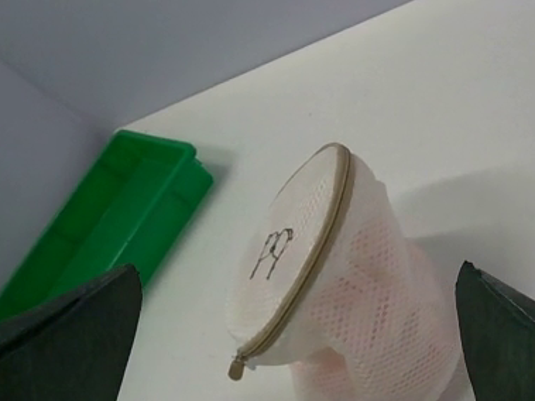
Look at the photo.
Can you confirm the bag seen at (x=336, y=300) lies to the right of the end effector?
Yes.
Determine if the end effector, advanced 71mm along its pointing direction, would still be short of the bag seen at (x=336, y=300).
Yes.
